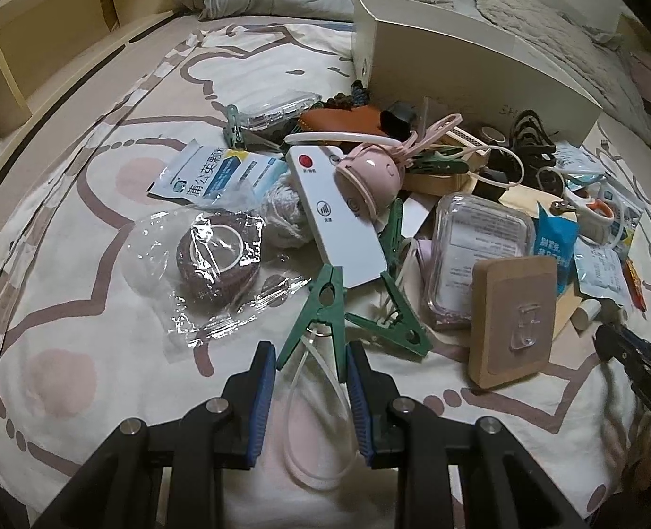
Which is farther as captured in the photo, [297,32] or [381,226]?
[297,32]

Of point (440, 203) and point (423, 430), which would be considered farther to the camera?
point (440, 203)

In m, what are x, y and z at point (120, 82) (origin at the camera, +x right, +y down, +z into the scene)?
(-0.333, -0.313, 0.322)

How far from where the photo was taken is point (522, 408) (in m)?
0.136

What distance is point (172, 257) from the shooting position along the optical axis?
0.162 meters

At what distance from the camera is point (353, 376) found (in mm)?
99

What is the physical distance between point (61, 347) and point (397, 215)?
22.5 centimetres

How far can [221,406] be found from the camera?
73 mm

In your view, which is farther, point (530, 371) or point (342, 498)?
point (530, 371)

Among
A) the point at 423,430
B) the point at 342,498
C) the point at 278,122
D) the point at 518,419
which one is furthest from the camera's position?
the point at 278,122

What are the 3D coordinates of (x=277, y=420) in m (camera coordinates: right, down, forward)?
(-0.022, 0.074, 0.123)

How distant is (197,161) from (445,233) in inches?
7.46

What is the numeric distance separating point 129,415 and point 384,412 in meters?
0.124

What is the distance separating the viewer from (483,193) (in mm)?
190

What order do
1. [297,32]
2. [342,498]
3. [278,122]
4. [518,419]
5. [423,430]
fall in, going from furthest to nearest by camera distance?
[297,32] → [278,122] → [518,419] → [342,498] → [423,430]

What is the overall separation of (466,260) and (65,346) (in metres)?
0.248

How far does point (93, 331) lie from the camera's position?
12.6cm

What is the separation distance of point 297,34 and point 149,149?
1.195 feet

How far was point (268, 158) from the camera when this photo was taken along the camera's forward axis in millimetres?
217

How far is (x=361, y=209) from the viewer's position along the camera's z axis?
16.4 centimetres

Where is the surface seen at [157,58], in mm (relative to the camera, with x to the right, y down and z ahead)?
(-302, -390, 368)

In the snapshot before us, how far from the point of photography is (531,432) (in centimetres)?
12.6

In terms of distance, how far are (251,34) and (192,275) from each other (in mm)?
477
